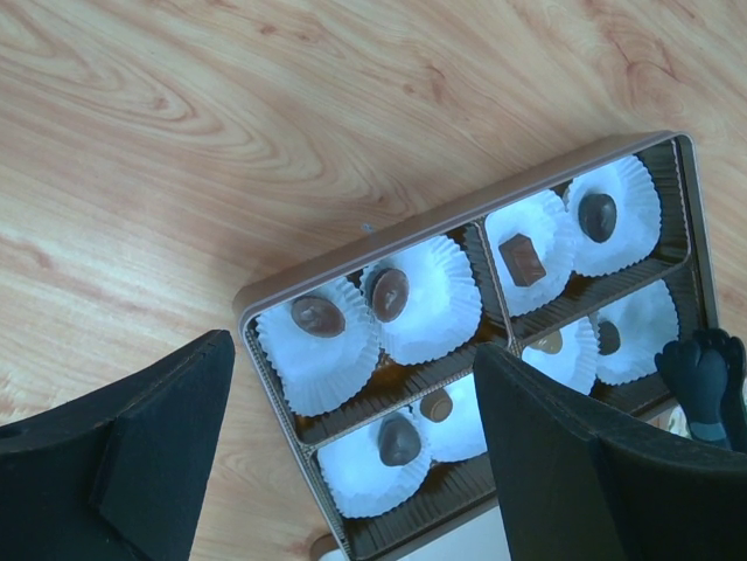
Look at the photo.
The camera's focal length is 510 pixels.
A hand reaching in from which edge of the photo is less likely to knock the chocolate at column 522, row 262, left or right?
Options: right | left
left
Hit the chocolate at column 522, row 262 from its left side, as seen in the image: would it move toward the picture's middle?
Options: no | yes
no
